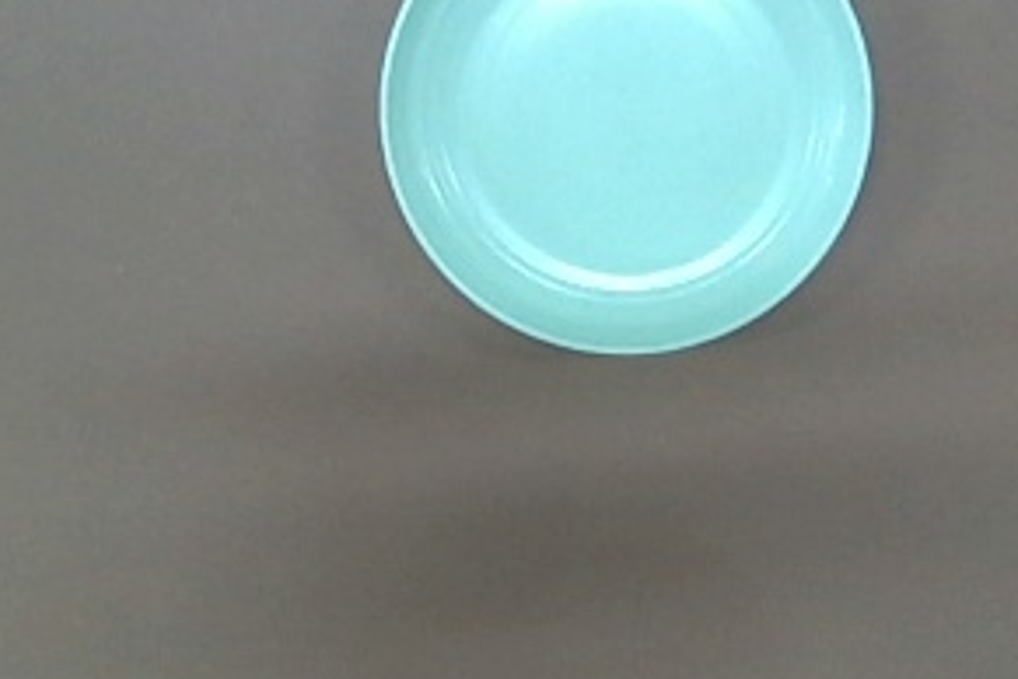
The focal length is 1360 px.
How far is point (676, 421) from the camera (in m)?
0.591
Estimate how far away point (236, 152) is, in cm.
57.0
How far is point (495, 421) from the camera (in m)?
0.590
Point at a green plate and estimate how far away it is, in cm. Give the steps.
Location: (631, 110)
Endpoints: (379, 110), (872, 110)
Apparent size = 872 - 379 = 493 px
True size ~ 19.8 cm
Distance from the camera = focal length * true size / apparent size = 1360 * 19.8 / 493 = 54.6 cm
